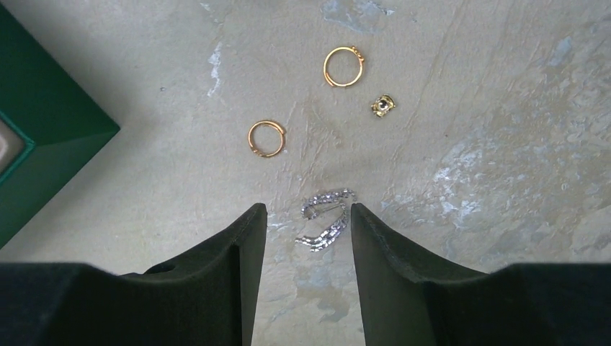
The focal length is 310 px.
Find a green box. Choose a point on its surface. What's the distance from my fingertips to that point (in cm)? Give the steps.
Where the fingertips would meet: at (307, 210), depth ≈ 15.0 cm
Green box: at (64, 127), depth ≈ 15.5 cm
Ahead = object depth - fingertip depth = 15.5 - 15.0 = 0.5 cm
Right of the fingertips ≈ -12.2 cm
Down from the fingertips ≈ -4.0 cm
Distance = sqrt(ahead^2 + right^2 + down^2) = sqrt(0.5^2 + (-12.2)^2 + (-4.0)^2) = 12.8 cm
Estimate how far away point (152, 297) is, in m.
0.046
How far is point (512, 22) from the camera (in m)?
0.163
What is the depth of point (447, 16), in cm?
16.5
